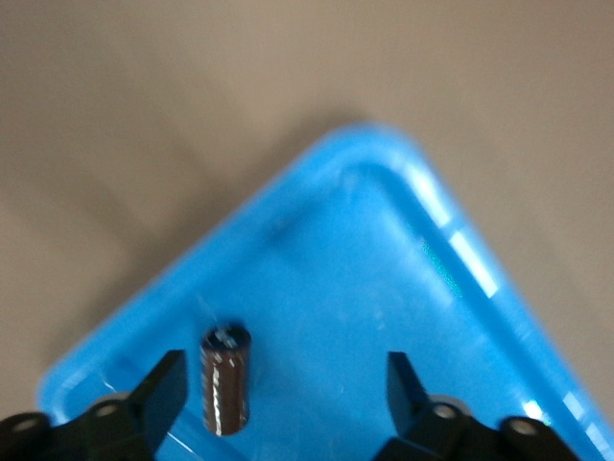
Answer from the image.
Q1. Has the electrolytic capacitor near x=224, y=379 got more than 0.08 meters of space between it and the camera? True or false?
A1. true

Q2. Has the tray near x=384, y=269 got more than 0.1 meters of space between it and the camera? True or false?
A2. true

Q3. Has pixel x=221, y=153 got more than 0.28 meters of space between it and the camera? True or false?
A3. false

